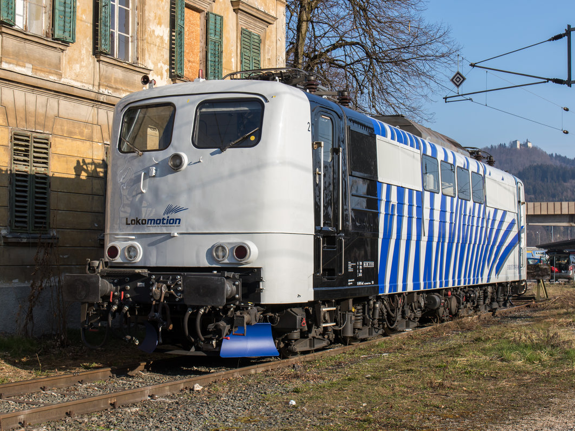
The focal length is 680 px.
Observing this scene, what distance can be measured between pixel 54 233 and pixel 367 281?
5393mm

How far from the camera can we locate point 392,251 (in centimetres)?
1047

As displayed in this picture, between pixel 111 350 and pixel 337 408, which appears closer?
pixel 337 408

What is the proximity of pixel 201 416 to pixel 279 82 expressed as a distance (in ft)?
14.9

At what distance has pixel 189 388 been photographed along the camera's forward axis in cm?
720

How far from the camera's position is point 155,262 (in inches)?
314

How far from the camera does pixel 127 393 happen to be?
6.51m

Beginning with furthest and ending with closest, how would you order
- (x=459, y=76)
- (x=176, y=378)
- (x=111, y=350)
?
(x=459, y=76)
(x=111, y=350)
(x=176, y=378)

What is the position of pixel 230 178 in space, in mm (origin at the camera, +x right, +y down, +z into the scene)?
(-652, -432, 7799)

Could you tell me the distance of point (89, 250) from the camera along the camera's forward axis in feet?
39.5

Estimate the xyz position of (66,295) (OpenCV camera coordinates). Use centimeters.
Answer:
(-257, 93, 783)

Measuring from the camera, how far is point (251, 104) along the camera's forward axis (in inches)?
315

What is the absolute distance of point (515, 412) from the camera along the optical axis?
616 cm

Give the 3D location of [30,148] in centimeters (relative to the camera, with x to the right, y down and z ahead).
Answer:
(-420, -109, 1105)

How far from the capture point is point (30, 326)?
35.5ft

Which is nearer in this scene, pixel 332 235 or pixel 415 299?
pixel 332 235

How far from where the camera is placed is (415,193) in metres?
11.3

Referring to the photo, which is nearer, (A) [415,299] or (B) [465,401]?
(B) [465,401]

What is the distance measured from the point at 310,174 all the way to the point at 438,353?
3.38 metres

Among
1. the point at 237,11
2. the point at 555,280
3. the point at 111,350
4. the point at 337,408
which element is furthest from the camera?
the point at 555,280

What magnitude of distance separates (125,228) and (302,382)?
2.83 meters

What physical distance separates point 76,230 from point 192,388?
221 inches

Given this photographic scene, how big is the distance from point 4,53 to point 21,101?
0.78m
